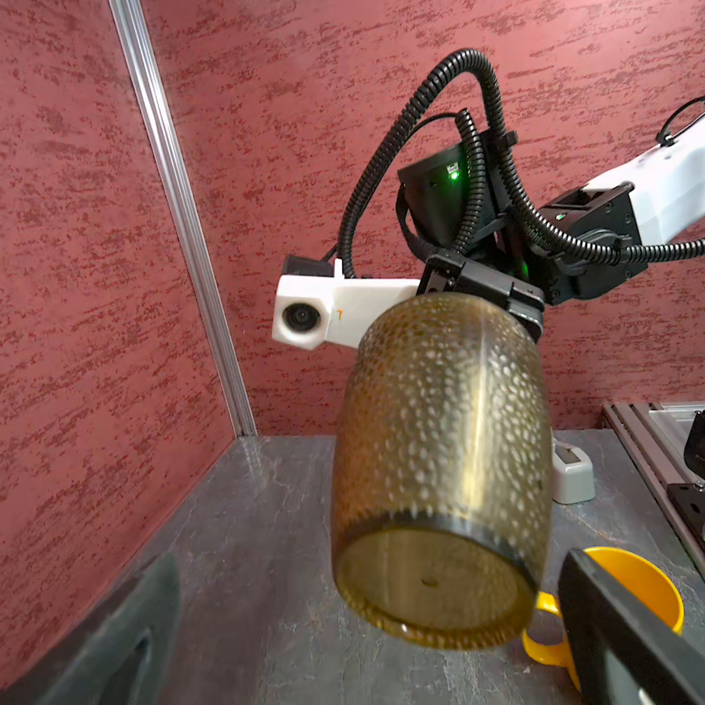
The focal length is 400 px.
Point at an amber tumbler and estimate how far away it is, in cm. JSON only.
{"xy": [441, 464], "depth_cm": 9.2}
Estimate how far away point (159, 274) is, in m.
0.71
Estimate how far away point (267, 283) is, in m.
0.80
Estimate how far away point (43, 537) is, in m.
0.49
